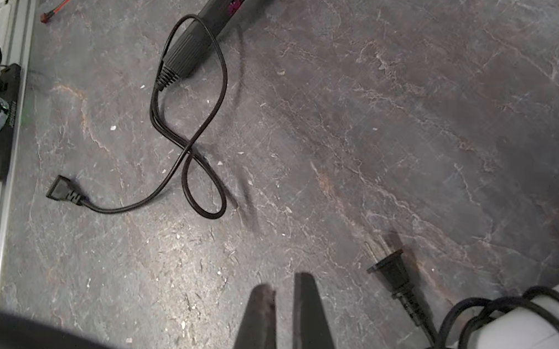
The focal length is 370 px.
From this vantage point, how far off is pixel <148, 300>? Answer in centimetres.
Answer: 36.3
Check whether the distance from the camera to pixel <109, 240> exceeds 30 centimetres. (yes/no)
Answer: Yes.
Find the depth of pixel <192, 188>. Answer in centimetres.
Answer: 38.6
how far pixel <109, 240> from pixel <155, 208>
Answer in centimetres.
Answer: 5.7
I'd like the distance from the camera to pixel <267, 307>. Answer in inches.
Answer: 3.5
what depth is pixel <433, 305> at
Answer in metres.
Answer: 0.285
